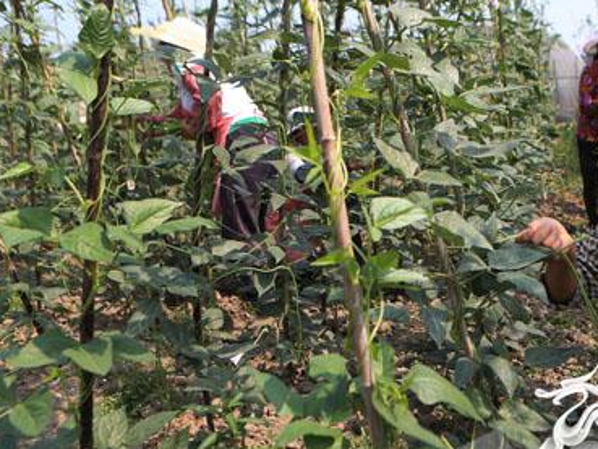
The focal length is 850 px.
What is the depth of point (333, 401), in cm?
142.1
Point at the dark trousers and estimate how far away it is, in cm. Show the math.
Location: (247, 182)
Edges: (240, 239), (252, 125)
Size in the image = √((252 − 240)² + (239 − 125)²) = 115 px
Physical size ≈ 43.1 cm
Depth = focal length × physical size ÷ size in the image = 850 × 43.1 ÷ 115 = 318.6 cm
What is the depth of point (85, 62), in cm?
142.1
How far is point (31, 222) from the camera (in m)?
1.393
